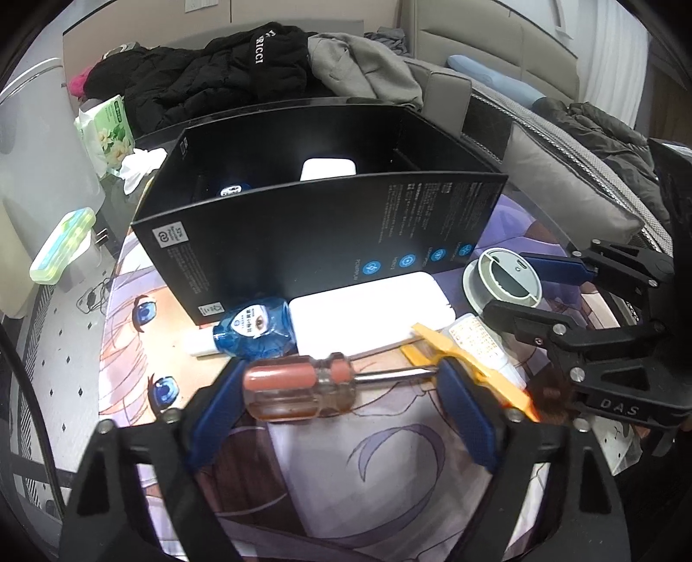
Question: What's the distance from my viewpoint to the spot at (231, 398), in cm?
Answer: Its depth is about 8.6 centimeters.

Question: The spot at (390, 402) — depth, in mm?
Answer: Approximately 115 millimeters.

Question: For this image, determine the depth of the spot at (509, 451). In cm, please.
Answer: Estimated at 5.1 centimeters.

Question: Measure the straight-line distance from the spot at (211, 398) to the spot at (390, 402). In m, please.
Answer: About 0.079 meters.

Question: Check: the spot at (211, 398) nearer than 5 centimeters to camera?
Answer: No.

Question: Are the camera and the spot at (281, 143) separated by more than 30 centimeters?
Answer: No.

